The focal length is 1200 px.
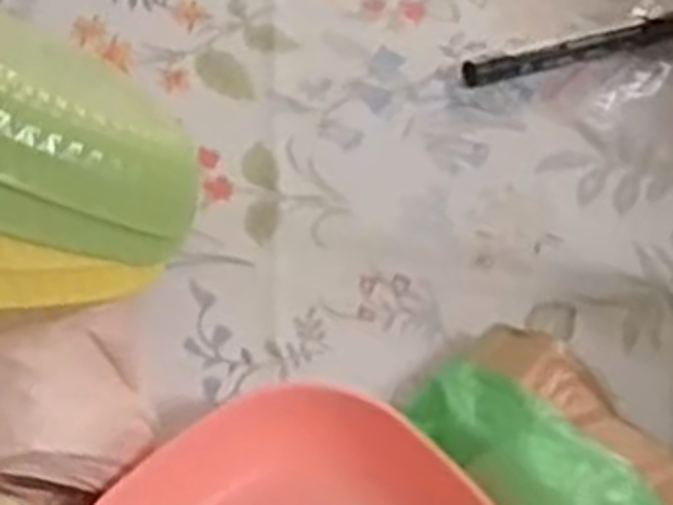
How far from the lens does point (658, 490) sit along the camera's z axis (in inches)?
17.05

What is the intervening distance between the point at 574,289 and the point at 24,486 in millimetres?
255

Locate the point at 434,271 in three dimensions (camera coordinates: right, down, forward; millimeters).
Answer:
(39, 8, 532)

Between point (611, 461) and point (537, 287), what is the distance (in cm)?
12.2

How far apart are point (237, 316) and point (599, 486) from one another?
0.492 feet

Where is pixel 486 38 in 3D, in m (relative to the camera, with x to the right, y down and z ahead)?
(0.072, -0.107, 0.618)

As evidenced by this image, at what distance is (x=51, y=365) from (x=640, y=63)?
35.3 centimetres

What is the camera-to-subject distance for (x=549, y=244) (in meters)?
0.555

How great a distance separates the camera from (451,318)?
52.0 cm

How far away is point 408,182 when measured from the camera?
1.824ft

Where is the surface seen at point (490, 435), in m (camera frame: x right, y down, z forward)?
(0.051, 0.063, 0.447)

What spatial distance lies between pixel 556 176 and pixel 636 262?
51mm

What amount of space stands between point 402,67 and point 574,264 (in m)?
0.123

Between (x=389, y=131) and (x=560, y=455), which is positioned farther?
(x=389, y=131)

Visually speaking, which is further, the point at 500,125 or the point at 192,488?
the point at 500,125

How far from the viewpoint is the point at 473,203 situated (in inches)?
22.03

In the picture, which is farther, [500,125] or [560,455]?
[500,125]

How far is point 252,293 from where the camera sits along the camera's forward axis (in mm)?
503

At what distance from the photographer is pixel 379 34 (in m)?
0.604

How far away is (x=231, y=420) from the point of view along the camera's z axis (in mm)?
425

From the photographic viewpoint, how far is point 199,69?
1.859 feet
